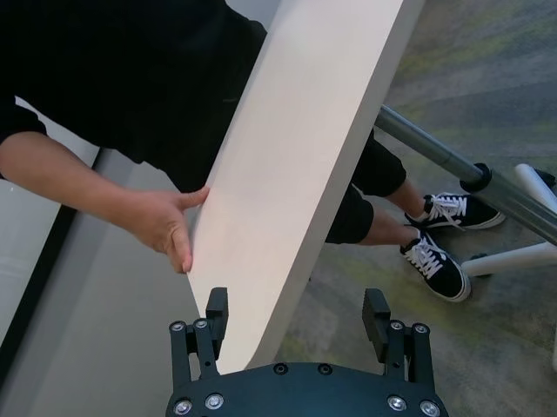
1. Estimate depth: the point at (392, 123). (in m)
0.433
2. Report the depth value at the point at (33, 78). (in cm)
52.5
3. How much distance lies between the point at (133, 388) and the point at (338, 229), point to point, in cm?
121.4
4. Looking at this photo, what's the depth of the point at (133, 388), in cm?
144.8
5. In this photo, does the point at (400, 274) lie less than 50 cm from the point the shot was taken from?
no
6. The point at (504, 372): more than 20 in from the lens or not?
yes
